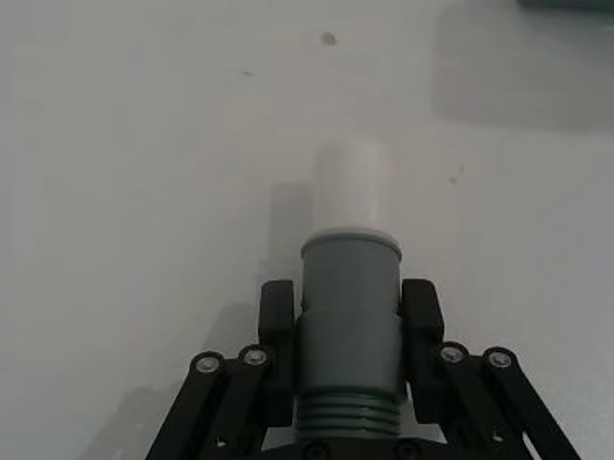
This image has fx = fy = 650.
### distance camera pixel <587, 266>
In inches, please. Return JSON.
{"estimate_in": 6.9}

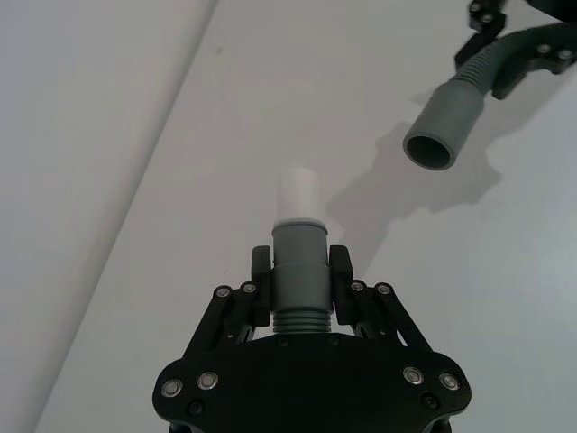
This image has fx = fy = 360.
### distance camera pixel <486, 324>
In inches, please. Return JSON.
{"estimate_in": 8.9}

